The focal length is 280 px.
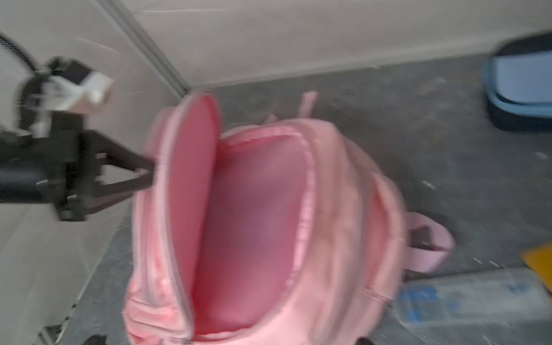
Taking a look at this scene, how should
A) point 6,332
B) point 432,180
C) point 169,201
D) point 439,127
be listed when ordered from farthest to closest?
point 6,332, point 439,127, point 432,180, point 169,201

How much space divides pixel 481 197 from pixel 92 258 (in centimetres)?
82.8

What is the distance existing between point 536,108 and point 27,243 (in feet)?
2.988

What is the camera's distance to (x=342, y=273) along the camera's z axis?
271 millimetres

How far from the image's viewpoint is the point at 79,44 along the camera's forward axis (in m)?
0.629

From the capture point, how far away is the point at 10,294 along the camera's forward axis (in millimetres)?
547

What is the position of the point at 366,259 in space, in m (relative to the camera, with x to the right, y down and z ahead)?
(0.088, 0.084, 0.302)

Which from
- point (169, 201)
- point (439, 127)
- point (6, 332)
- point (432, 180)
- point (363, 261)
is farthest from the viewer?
point (6, 332)

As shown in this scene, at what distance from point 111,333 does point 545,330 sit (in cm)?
62.7

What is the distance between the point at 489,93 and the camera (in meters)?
0.396

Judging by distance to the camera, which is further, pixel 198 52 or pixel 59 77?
pixel 198 52

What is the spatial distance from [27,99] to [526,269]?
1.689ft

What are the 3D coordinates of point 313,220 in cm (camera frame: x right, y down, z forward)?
(3.3, 4.4, 27.5)

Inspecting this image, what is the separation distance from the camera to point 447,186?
396 millimetres

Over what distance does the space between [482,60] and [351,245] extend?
359 millimetres

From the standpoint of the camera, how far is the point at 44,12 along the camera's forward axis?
1.855 ft

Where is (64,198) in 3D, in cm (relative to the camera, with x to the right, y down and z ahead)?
(-18.6, 2.1, 22.1)

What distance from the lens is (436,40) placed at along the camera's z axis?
0.520 metres

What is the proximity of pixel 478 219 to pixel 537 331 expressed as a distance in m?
0.110

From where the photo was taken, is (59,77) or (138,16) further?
(138,16)

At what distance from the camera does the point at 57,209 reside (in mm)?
221

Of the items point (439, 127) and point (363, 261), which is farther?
point (439, 127)

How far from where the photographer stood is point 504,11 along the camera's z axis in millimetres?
461
